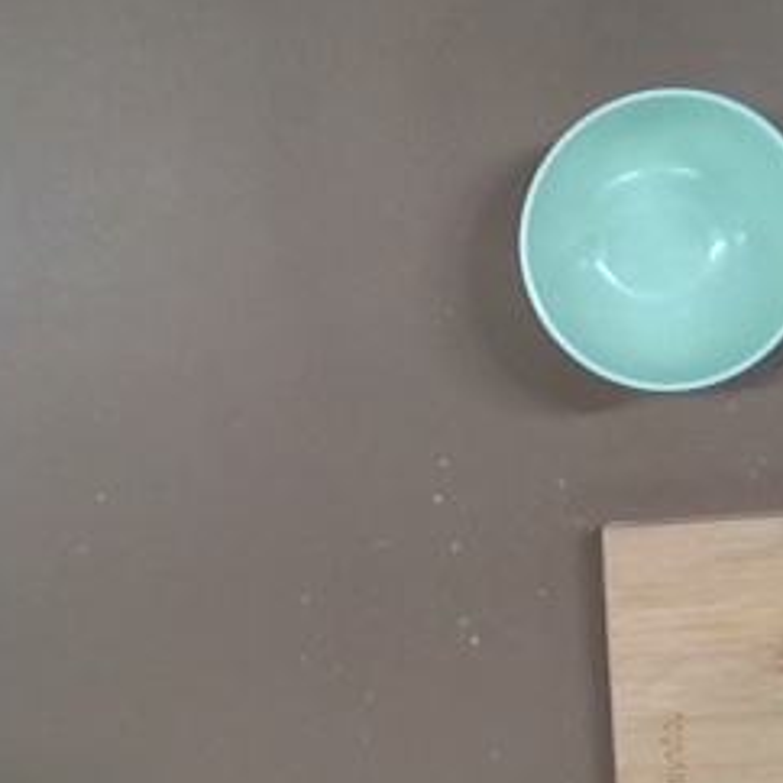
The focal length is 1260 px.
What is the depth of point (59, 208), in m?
0.572
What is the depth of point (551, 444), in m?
0.572
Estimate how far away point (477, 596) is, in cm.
58.3
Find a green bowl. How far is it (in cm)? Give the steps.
Position in the image: (671, 241)
Opposite edges: (562, 346), (775, 133)
Size in pixels = √((775 - 562)² + (346 - 133)²) = 301 px
Actual size ≈ 12.0 cm
Depth = focal length × actual size / size in pixels = 1260 × 12.0 / 301 = 50.2 cm
